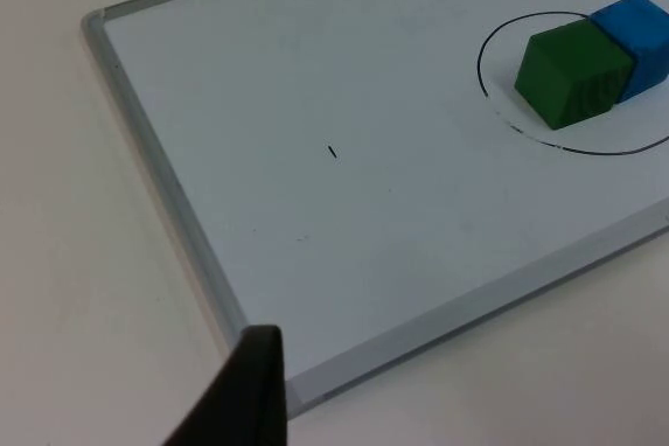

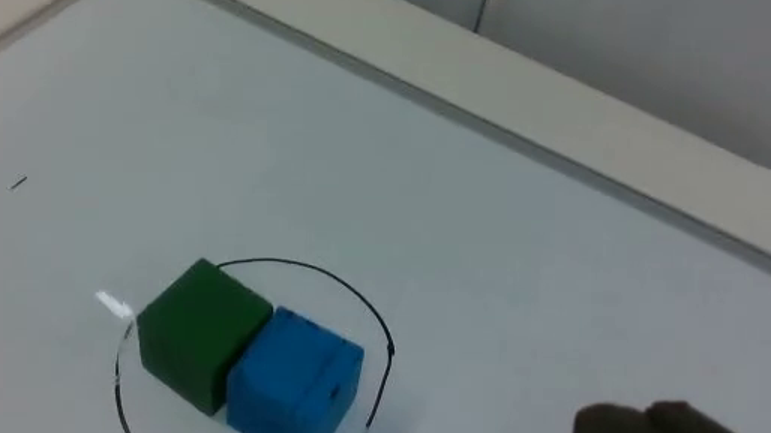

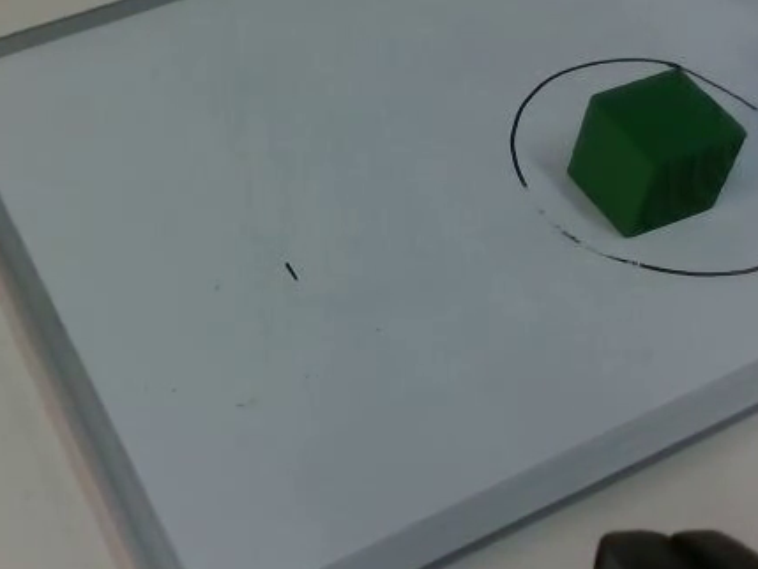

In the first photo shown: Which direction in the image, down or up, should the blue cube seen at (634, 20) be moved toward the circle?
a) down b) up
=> a) down
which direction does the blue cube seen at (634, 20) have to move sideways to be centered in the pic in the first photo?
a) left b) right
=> a) left
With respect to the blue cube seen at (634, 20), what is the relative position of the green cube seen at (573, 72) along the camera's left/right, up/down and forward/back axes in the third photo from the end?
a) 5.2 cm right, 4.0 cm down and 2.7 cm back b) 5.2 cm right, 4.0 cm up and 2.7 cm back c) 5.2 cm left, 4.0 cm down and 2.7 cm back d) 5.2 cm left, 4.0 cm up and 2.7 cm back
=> c) 5.2 cm left, 4.0 cm down and 2.7 cm back
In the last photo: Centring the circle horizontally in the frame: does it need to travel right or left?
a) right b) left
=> b) left
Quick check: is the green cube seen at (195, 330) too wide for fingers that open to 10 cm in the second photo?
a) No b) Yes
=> a) No
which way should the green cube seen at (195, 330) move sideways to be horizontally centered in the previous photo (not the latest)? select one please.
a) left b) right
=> b) right
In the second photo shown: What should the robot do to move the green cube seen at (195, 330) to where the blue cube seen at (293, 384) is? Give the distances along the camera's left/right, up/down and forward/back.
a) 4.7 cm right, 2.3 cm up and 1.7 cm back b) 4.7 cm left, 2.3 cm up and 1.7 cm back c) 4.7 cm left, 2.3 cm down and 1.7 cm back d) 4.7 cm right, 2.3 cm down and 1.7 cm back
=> d) 4.7 cm right, 2.3 cm down and 1.7 cm back
